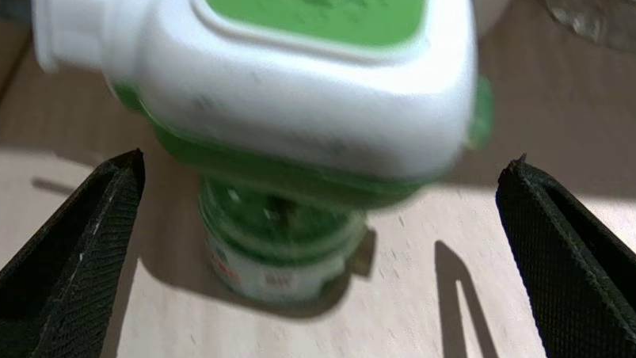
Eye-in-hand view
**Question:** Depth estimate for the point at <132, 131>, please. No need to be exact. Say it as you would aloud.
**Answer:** Seventeen centimetres.

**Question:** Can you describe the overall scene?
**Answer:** A white and green device with a translucent green bottle at its bottom is on a light brown surface, between two black gripper fingers. Light falls across part of the surface and casts shadows. Other objects are partly visible and blurry at the top edge.

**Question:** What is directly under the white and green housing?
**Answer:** A translucent green bottle

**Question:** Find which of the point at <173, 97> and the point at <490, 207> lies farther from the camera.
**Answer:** The point at <490, 207>.

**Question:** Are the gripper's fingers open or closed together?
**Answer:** The gripper's fingers are open, with a wide gap between them.

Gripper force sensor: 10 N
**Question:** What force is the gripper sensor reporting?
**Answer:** 10 N

